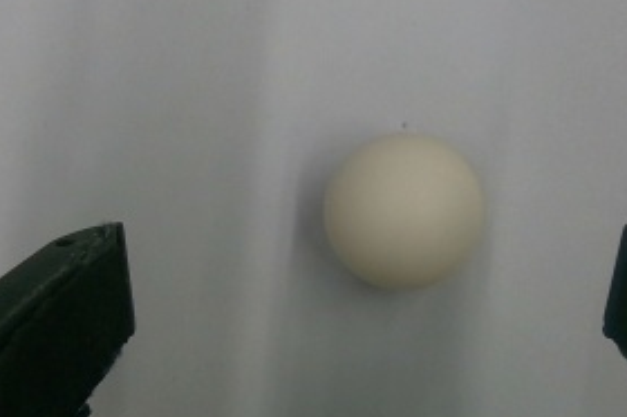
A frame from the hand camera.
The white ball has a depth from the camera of 0.11 metres.
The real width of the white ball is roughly 0.04 metres.
